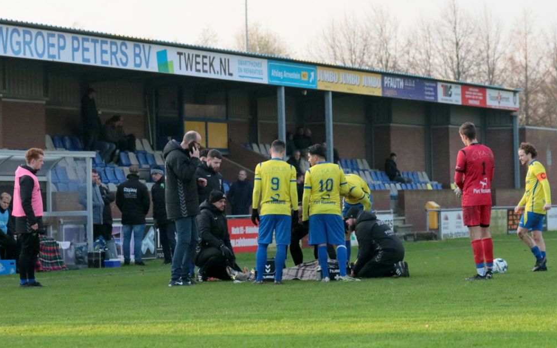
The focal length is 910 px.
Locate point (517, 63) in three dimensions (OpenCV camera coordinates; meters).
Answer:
(18.22, -8.43, 69.25)

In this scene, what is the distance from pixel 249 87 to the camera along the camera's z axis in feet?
103

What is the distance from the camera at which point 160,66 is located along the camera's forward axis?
945 inches

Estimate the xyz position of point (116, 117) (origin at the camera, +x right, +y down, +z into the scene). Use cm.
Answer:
(-476, -165, 2669)

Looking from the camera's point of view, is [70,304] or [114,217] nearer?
[70,304]

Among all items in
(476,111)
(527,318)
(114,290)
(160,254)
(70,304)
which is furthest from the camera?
(476,111)

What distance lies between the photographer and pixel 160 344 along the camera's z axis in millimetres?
7000

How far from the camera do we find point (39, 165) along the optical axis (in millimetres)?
13148

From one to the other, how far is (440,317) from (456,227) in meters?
21.8

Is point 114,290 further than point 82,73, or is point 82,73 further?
point 82,73

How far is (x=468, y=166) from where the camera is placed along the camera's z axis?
12.4 metres

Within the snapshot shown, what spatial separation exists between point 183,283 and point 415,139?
28.6 m

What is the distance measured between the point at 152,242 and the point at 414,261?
20.1 feet

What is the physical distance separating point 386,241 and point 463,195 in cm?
141

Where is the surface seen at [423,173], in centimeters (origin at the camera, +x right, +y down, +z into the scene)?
(637, -2, 3987)

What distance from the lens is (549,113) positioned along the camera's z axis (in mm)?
71686

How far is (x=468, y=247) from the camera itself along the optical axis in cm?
2291

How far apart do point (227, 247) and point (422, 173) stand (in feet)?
89.2

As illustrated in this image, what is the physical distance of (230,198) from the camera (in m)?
22.5

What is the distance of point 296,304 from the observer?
9586mm

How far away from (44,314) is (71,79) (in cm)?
1897

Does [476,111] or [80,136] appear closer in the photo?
[80,136]

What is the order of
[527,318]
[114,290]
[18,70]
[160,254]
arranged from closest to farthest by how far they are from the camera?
1. [527,318]
2. [114,290]
3. [160,254]
4. [18,70]
